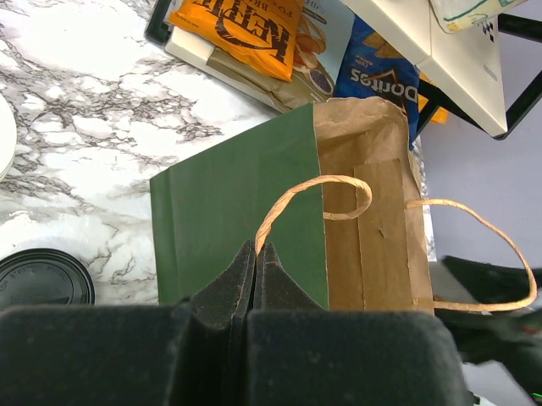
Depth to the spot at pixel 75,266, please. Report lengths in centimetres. 31.7
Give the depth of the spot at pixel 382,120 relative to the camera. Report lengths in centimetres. 24.7
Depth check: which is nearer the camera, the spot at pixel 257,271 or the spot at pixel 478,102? spot at pixel 257,271
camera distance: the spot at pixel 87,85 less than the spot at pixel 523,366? No
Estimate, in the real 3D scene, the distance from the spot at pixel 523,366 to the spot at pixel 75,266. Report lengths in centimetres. 41.5
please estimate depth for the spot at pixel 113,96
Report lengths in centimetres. 38.4
